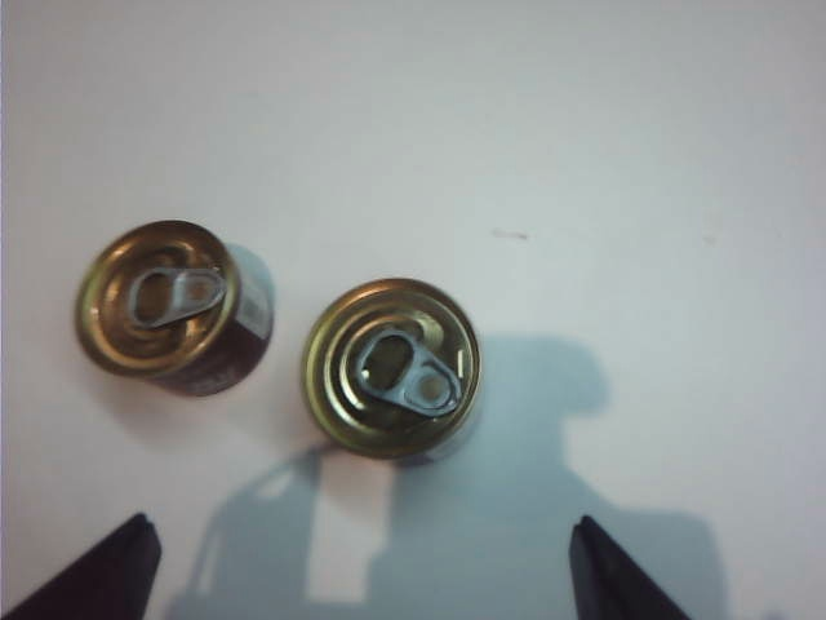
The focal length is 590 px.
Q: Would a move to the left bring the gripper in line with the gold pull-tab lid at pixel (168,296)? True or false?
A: True
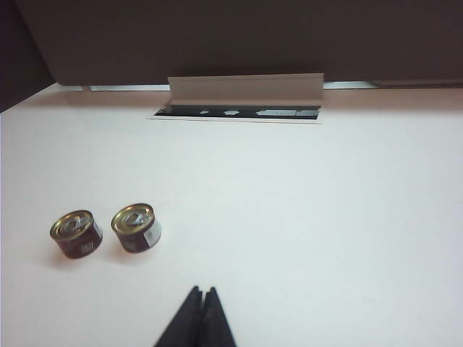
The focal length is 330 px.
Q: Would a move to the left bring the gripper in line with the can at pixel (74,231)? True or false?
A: True
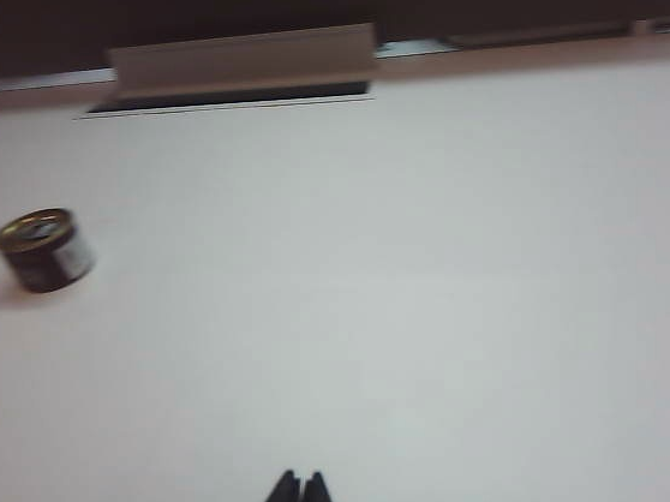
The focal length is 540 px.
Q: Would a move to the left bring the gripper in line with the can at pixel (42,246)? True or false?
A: True
